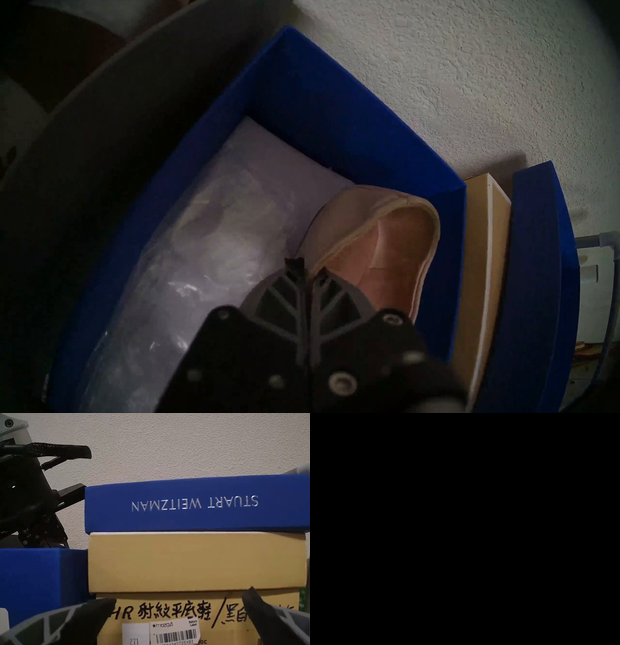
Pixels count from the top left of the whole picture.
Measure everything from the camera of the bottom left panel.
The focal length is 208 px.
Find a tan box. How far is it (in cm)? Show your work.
Position in the image: (196, 563)
Edges: (88, 563), (306, 561)
Span in pixels = √((306 − 88)² + (563 − 561)²) = 218 px
True span ≈ 16.8 cm
Depth = focal length × true span / span in pixels = 208 × 16.8 / 218 = 16.0 cm
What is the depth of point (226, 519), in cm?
15.6
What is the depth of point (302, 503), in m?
0.155
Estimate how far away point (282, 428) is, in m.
0.466
